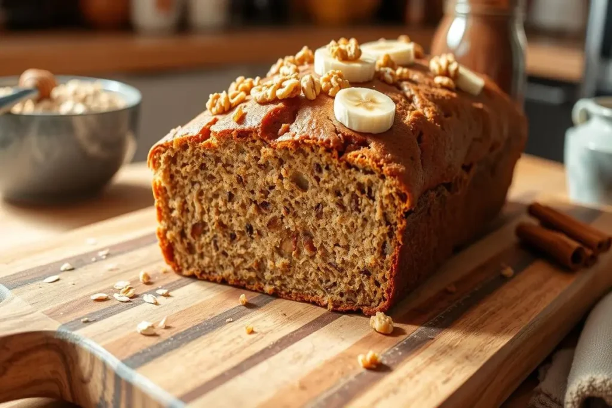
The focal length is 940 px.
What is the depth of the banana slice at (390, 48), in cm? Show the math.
Edge pixels: (360, 47), (415, 54)
True size ≈ 3.2 cm
Size in the image = √((415 - 360)² + (54 - 47)²) = 55 px
Distance from the camera = focal length × true size / size in the image = 940 × 3.2 / 55 = 54.7 cm
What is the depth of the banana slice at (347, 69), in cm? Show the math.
Edge pixels: (314, 60), (375, 71)
True size ≈ 3.2 cm
Size in the image = √((375 - 314)² + (71 - 60)²) = 62 px
Distance from the camera = focal length × true size / size in the image = 940 × 3.2 / 62 = 48.5 cm
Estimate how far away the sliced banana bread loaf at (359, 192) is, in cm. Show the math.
Edge pixels: (148, 152), (521, 152)
True size ≈ 18.5 cm
Size in the image = 521 - 148 = 373 px
Distance from the camera = focal length × true size / size in the image = 940 × 18.5 / 373 = 46.6 cm
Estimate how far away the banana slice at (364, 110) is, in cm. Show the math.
Edge pixels: (333, 110), (395, 110)
True size ≈ 3.0 cm
Size in the image = 395 - 333 = 62 px
Distance from the camera = focal length × true size / size in the image = 940 × 3.0 / 62 = 45.5 cm
